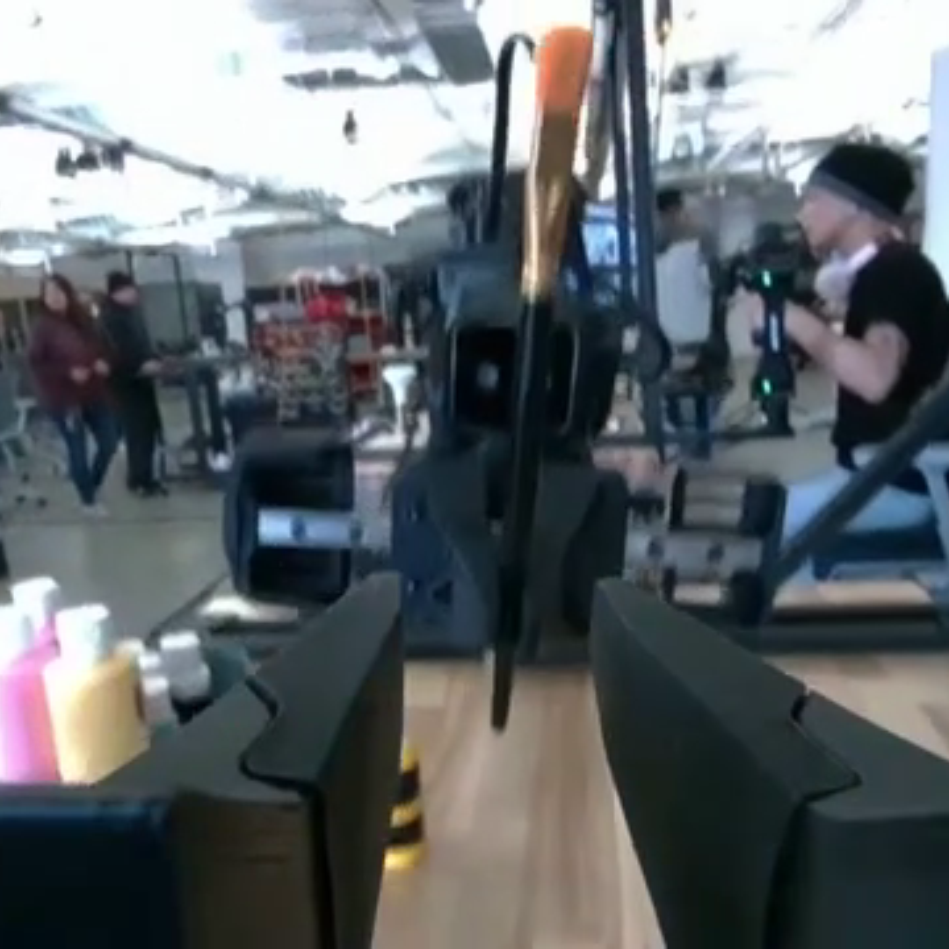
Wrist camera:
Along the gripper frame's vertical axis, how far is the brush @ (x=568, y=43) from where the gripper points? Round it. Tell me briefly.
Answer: Move the gripper 0.08 meters up.
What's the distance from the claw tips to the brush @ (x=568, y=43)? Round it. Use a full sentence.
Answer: The brush @ (x=568, y=43) is located 0.12 meters from the end effector's fingertips.
